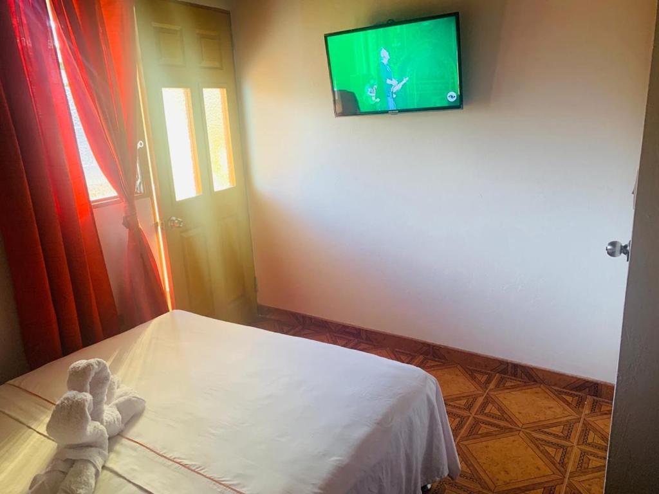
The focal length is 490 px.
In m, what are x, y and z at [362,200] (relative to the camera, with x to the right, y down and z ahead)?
(0.20, -0.28, 2.98)

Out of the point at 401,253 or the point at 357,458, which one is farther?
the point at 401,253

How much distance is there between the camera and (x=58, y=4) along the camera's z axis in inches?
83.7

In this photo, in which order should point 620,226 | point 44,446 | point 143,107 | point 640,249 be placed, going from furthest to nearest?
point 143,107, point 620,226, point 44,446, point 640,249

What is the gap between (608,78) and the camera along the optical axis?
2.15 metres

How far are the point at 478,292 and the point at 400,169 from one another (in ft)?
2.67

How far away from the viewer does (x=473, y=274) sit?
2.73 metres

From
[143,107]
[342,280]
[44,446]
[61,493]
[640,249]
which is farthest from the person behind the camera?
[342,280]

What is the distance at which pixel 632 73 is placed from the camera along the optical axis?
2.09 metres

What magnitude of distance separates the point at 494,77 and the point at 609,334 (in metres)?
1.38

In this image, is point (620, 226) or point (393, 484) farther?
point (620, 226)

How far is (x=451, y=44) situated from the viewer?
235cm

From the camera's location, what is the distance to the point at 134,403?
1678 mm

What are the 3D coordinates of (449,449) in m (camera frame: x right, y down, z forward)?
(0.46, 0.77, 1.88)

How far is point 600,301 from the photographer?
240cm

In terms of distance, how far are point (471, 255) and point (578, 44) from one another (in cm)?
112

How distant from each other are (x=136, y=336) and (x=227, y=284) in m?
1.17

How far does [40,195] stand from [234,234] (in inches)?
57.5

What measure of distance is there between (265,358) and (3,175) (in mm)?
1260

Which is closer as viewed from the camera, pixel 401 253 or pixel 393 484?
pixel 393 484

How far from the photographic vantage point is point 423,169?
2.72m

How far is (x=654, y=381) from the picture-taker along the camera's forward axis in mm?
1169

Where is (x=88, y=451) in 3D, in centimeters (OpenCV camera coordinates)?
(-70, 60, 144)
